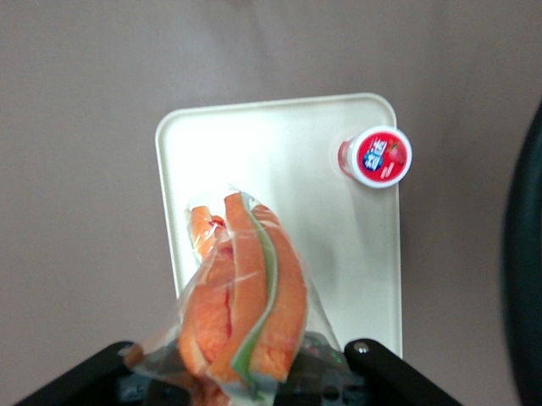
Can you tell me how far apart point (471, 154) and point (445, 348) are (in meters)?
0.241

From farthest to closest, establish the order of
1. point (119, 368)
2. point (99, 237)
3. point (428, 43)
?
point (99, 237) → point (428, 43) → point (119, 368)

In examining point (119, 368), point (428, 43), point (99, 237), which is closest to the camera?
point (119, 368)

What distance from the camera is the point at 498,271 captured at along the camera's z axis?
0.391 metres

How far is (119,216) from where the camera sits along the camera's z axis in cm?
38.6

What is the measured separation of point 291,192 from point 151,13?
9.83 inches

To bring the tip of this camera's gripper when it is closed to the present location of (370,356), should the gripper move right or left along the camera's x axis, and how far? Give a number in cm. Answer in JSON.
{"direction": "right", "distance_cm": 4.0}

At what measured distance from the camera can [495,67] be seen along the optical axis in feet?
1.171

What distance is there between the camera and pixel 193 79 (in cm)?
36.2

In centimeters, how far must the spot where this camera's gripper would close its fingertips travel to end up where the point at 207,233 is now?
4.8

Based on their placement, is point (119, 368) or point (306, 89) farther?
point (306, 89)

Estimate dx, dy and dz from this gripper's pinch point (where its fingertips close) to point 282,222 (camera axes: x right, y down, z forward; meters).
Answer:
(0.019, -0.031, 0.228)

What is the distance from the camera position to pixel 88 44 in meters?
0.358

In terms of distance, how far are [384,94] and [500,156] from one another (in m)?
0.152

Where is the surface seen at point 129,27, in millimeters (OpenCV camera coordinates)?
(-160, -194, 355)

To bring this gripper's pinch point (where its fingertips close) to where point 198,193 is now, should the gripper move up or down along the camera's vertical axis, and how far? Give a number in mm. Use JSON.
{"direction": "up", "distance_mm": 65}

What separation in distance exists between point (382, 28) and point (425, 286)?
0.992 feet

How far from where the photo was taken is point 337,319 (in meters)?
0.401

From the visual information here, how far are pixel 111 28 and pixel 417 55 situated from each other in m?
0.339

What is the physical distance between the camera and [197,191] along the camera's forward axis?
1.240ft

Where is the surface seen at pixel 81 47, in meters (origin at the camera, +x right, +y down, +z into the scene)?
(-0.215, -0.173, 0.359)

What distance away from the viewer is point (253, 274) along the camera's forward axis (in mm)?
122

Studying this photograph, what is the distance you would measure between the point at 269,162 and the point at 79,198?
0.753 ft

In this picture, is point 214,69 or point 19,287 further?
point 19,287

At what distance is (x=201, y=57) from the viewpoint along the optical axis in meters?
0.359

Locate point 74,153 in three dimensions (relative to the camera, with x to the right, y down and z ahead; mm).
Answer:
(-233, -58, 376)
